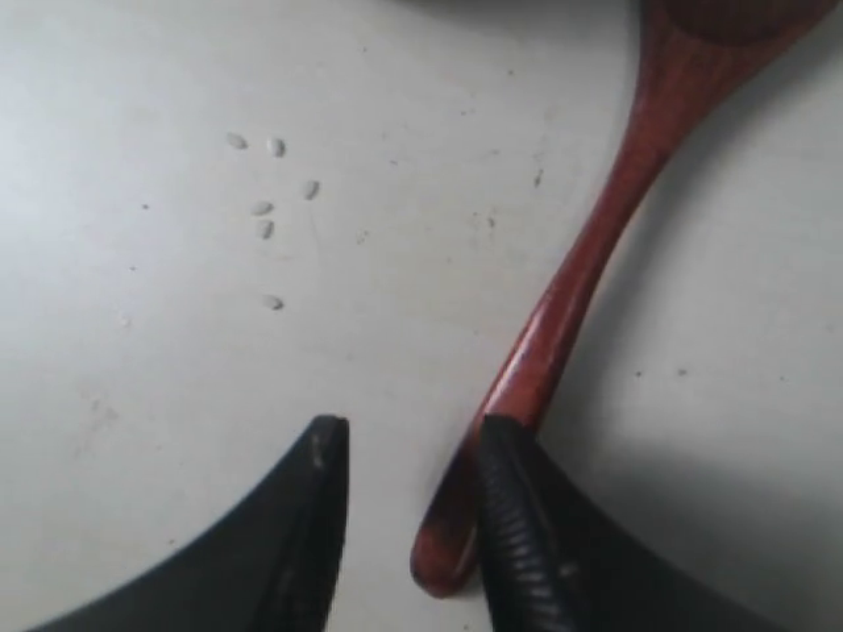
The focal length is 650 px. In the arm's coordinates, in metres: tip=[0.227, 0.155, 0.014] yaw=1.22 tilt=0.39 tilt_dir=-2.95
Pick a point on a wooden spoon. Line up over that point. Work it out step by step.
Wooden spoon: at (704, 46)
Going straight down, the gripper lands at: (440, 426)
Gap right in the image ~ 0.052 m
Gap up in the image ~ 0.081 m
Image right, in the arm's axes = (cos(yaw), sin(yaw)) = (cos(1.22), sin(1.22)) = (0.344, 0.939)
Image up, in the arm's axes = (-sin(yaw), cos(yaw)) = (-0.939, 0.344)
Move = gap right * image right + gap up * image up = 0.052 * (0.344, 0.939) + 0.081 * (-0.939, 0.344) = (-0.058, 0.077) m
New position = tip + move = (0.227, 0.155) + (-0.058, 0.077) = (0.169, 0.232) m
Length of the move = sqrt((-0.058)**2 + 0.077**2) = 0.096 m
Lined up before moving (within 0.02 m)? 0.096 >= 0.02, so no
